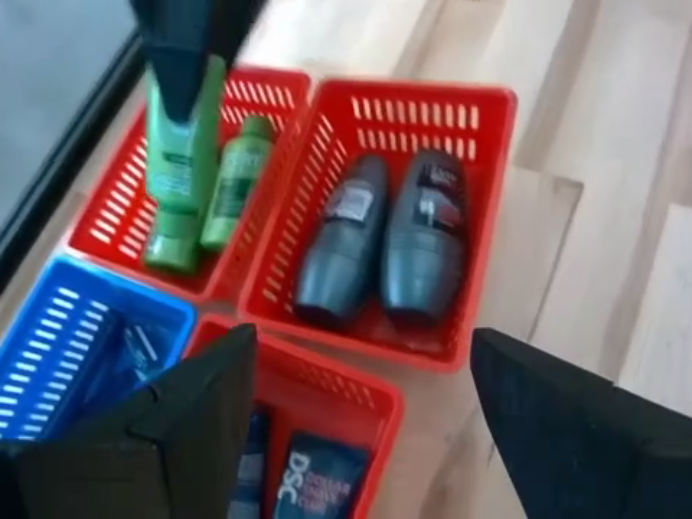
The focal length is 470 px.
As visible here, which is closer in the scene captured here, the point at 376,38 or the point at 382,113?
the point at 382,113

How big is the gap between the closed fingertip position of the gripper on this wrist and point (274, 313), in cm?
14.4

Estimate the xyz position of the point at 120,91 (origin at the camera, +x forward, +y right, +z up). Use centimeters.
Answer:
(38.4, -19.1, 14.2)

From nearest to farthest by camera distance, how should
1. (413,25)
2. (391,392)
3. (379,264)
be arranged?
(391,392) < (379,264) < (413,25)

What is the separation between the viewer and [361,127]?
29.7cm

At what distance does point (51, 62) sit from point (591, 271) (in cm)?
215.3

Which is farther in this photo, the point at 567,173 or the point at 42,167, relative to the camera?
the point at 42,167

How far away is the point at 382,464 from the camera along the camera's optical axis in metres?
0.193

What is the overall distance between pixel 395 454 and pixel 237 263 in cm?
13.3

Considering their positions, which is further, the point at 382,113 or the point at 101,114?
the point at 101,114

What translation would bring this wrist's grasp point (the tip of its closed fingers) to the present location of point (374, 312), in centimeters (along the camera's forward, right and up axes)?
(15.2, 1.1, -0.9)

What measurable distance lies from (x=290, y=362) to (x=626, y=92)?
26.1 centimetres

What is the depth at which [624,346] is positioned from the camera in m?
0.243

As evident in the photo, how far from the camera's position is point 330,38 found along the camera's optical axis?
0.367 meters

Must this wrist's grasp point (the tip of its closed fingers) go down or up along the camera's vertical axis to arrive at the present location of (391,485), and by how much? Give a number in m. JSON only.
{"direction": "down", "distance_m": 0.097}

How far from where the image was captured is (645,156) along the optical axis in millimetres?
279

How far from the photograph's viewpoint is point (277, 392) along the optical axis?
0.268 metres

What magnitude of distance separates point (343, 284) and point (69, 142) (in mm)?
274

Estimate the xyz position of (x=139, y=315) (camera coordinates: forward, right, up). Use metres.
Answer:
(0.290, -0.132, -0.035)

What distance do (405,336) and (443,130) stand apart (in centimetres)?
12.3

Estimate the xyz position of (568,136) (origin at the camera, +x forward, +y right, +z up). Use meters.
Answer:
(0.293, 0.136, 0.076)

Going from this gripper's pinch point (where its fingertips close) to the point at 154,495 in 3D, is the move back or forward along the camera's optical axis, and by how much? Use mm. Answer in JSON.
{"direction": "back", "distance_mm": 54}

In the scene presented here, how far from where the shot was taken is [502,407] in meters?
0.093

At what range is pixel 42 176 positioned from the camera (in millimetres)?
355

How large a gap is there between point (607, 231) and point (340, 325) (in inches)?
6.23

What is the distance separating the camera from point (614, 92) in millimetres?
298

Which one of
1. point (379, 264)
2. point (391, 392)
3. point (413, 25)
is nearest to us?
point (391, 392)
